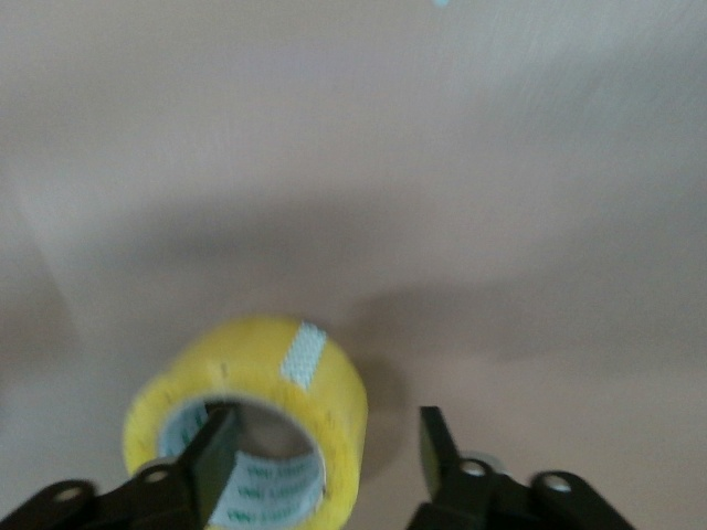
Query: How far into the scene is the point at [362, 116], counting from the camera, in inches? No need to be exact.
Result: 8
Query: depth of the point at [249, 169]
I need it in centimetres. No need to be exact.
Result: 20
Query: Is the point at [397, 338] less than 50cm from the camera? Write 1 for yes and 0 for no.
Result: 1
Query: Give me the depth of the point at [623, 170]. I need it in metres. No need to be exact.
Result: 0.19
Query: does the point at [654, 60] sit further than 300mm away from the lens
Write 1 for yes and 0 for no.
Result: 0
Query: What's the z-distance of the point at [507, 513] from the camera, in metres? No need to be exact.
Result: 0.10
